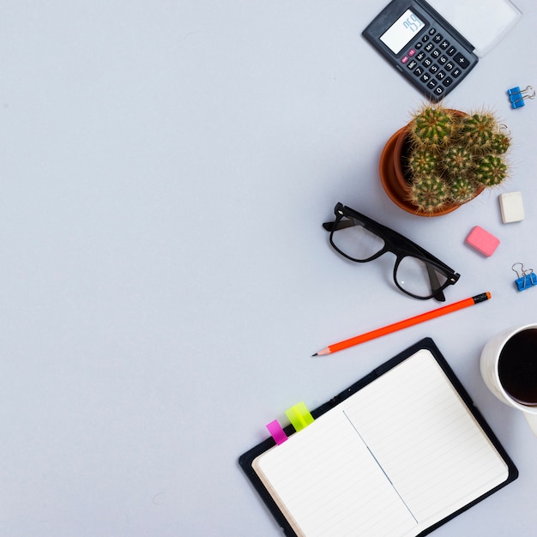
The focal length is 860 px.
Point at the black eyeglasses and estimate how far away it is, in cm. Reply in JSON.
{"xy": [383, 241], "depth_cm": 86.2}
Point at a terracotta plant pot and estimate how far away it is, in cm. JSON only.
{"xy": [399, 178], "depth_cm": 81.1}
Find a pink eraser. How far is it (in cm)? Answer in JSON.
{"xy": [482, 241], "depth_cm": 86.0}
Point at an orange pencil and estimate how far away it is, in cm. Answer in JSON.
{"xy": [404, 324], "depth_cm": 85.4}
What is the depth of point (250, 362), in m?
0.852
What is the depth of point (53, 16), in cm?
84.9
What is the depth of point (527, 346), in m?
0.821
